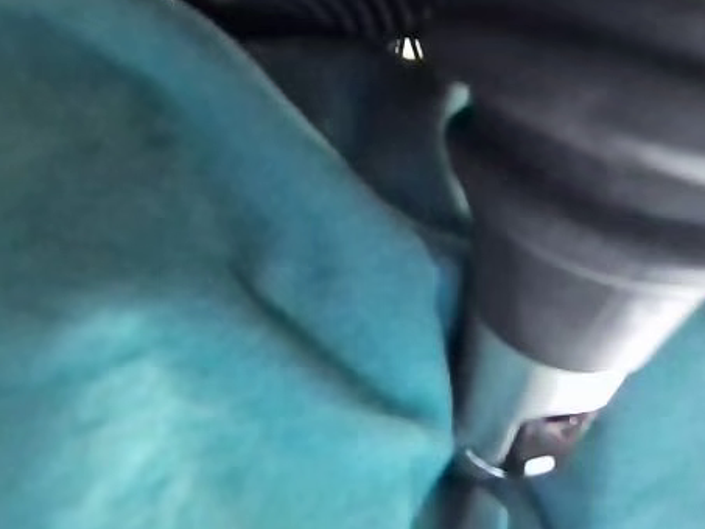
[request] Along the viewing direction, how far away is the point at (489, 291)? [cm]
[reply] 7 cm
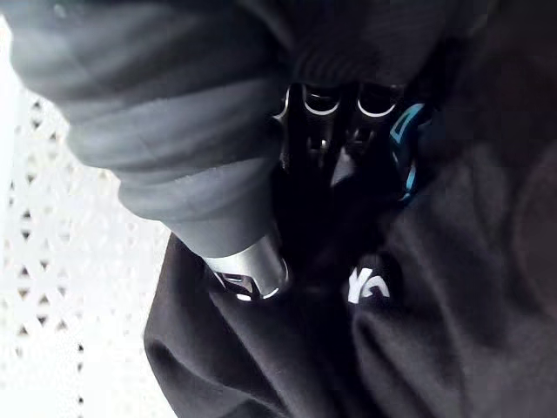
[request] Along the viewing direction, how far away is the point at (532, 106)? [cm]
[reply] 8 cm
